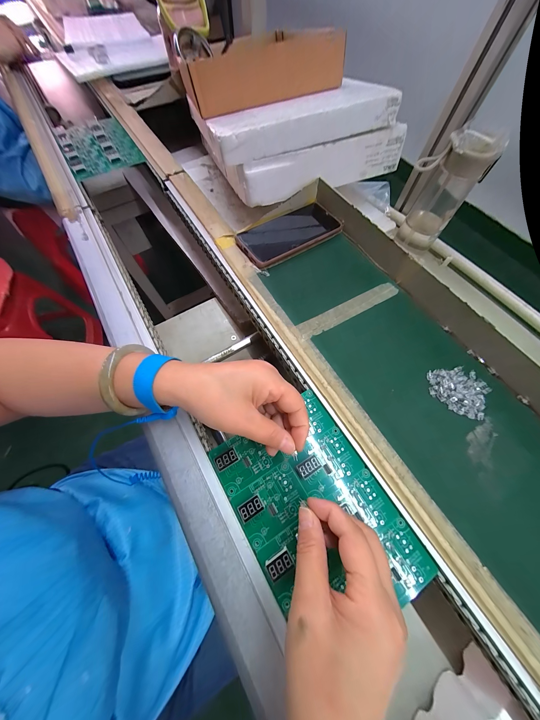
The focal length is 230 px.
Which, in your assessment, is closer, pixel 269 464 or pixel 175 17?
pixel 269 464

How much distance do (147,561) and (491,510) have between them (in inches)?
15.19

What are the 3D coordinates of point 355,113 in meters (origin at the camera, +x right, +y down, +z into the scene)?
(0.123, -0.354, 0.329)

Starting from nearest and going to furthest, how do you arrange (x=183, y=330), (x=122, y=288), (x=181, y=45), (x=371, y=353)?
1. (x=371, y=353)
2. (x=122, y=288)
3. (x=183, y=330)
4. (x=181, y=45)

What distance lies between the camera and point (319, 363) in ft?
0.915

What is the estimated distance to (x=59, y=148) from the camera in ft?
1.741

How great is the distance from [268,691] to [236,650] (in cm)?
3.2

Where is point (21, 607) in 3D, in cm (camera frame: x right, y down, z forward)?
(-14.2, 14.1, 13.1)

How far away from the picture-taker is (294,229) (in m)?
0.472

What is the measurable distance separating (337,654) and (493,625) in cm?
18.0

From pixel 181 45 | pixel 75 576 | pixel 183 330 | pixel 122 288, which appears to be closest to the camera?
pixel 75 576

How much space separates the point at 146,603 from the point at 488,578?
351mm

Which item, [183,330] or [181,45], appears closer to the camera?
[183,330]

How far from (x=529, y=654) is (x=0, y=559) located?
0.399 meters

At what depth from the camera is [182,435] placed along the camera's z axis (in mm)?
251

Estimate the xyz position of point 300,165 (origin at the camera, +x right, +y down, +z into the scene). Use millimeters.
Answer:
(49, -307, 362)

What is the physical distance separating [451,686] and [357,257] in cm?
55.1

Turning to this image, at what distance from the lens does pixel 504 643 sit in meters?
0.193

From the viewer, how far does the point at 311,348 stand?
28.7 centimetres

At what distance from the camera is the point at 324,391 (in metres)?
0.268

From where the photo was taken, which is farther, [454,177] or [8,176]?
[8,176]

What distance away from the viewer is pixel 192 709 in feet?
0.980

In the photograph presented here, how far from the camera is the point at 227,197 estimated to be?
0.522 metres
